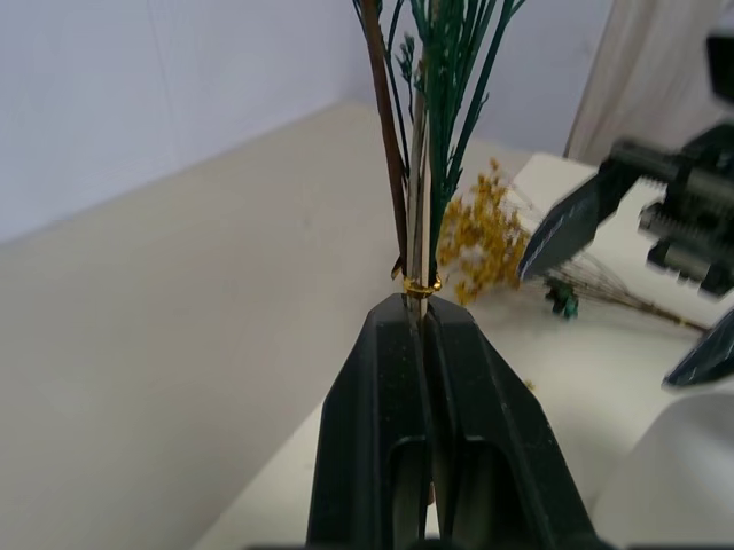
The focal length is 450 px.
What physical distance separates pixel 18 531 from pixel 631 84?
1.430 meters

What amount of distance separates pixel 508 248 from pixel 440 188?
0.331 meters

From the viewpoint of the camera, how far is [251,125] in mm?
699

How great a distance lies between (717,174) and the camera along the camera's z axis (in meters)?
0.177

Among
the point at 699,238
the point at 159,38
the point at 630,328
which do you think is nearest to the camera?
the point at 699,238

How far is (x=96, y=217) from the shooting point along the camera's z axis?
20.64 inches

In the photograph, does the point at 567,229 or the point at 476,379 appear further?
the point at 567,229

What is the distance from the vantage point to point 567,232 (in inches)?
7.52

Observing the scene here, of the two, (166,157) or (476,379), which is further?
(166,157)

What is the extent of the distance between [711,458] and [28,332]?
47.4 cm

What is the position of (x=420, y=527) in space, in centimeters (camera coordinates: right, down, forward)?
(0.8, 3.8, 6.8)

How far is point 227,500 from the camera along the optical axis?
0.909 feet

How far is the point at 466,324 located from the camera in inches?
3.19

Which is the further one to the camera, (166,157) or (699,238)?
(166,157)

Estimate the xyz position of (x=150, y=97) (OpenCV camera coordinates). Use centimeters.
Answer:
(-26.2, -21.7, 54.2)

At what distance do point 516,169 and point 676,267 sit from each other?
0.497 meters

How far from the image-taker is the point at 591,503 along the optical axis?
280 millimetres

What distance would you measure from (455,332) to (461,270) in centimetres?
35.1

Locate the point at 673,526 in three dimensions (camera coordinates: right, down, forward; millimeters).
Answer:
(142, 116, 207)

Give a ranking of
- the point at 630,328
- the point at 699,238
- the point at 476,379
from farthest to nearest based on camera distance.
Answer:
the point at 630,328
the point at 699,238
the point at 476,379

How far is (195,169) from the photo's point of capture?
0.627 metres

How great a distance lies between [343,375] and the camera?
73 millimetres
